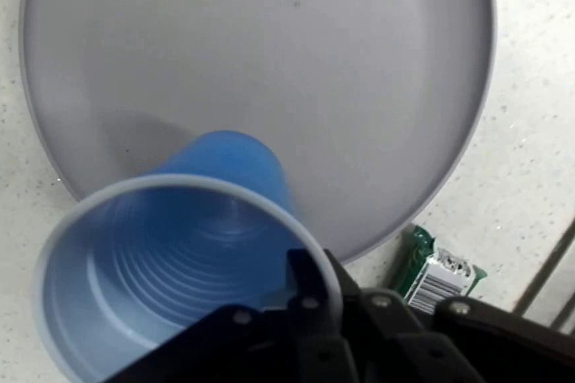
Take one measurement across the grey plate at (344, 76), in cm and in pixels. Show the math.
Real size ≈ 25.8 cm
Edge pixels: (37, 128), (472, 128)
Apparent size = 472 − 37 = 435 px
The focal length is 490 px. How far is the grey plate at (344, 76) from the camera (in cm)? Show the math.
Depth = focal length × real size / apparent size = 490 × 25.8 / 435 = 29.1 cm
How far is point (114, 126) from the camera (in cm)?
30.3
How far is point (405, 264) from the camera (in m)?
0.315
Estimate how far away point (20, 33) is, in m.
0.274
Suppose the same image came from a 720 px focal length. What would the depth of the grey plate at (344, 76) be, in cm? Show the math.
Depth = focal length × real size / apparent size = 720 × 25.8 / 435 = 42.7 cm
